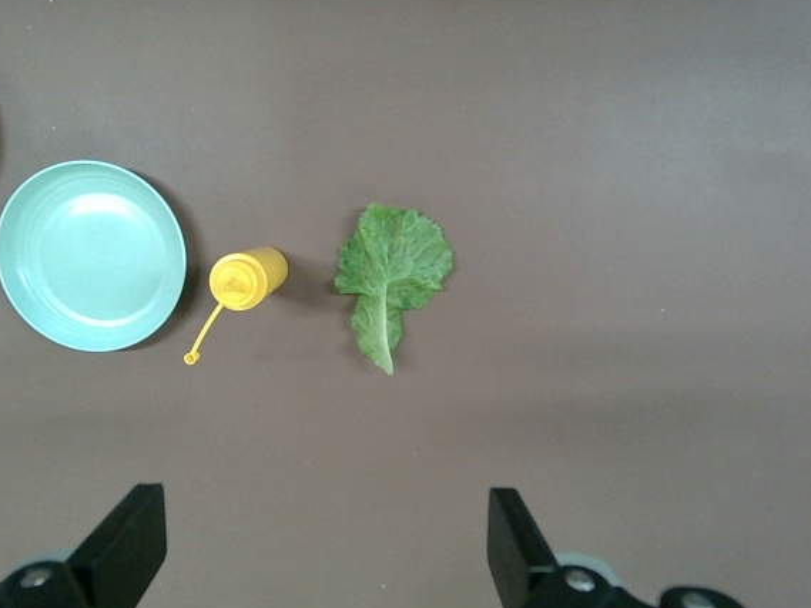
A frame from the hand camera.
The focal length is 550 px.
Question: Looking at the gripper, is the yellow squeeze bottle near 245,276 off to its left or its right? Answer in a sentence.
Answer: To reach the yellow squeeze bottle near 245,276, the hand has to go left.

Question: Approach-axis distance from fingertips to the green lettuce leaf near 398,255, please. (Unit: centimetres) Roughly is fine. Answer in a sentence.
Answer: Measured along the approach axis, the fingertips are short of the green lettuce leaf near 398,255 by 42 centimetres.

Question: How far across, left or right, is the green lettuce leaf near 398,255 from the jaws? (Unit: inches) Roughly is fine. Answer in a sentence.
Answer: Lining my fingers up with the green lettuce leaf near 398,255 takes a sideways move of 2 inches right.

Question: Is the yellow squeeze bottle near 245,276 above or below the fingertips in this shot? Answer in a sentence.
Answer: In the shot, the yellow squeeze bottle near 245,276 is above the fingertips.

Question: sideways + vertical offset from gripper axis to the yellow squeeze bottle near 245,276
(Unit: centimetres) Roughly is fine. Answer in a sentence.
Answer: To center the yellow squeeze bottle near 245,276 on the tool axis, the gripper moves 8 centimetres left and 5 centimetres up.

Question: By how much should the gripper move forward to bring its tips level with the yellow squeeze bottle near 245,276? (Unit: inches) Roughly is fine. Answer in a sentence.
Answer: Depth-wise, along the approach, the yellow squeeze bottle near 245,276 lies in front of the fingers by 11 inches.

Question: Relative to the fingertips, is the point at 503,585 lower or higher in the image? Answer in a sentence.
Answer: The point at 503,585 is lower in the image.

